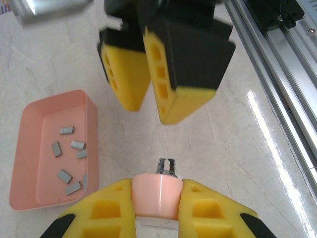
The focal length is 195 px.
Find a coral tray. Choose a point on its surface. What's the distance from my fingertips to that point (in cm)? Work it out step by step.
Where the fingertips would meet: pixel (157, 193), depth ≈ 9.3 cm
Coral tray: pixel (92, 128), depth ≈ 32.5 cm
Forward = object depth − fingertip depth = 32.5 − 9.3 = 23.2 cm
Right of the fingertips ≈ -10.6 cm
Down from the fingertips ≈ -1.9 cm
Distance = √(forward² + right² + down²) = √(23.2² + (-10.6)² + (-1.9)²) = 25.6 cm
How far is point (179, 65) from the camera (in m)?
0.106
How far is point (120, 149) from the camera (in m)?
0.321
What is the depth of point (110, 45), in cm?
16.4
